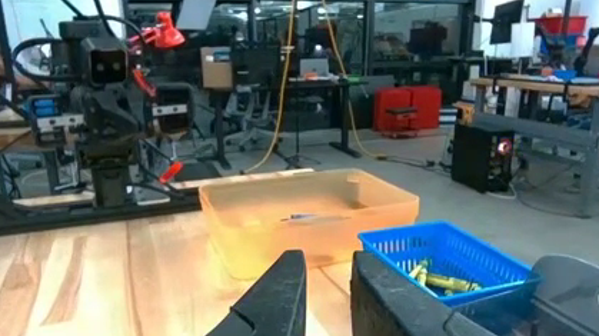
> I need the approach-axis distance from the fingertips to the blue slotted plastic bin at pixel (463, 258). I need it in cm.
about 34.5 cm
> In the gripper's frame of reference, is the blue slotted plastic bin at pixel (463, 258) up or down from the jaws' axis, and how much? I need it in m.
down 0.176 m
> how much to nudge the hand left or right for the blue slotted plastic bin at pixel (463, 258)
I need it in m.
right 0.171 m
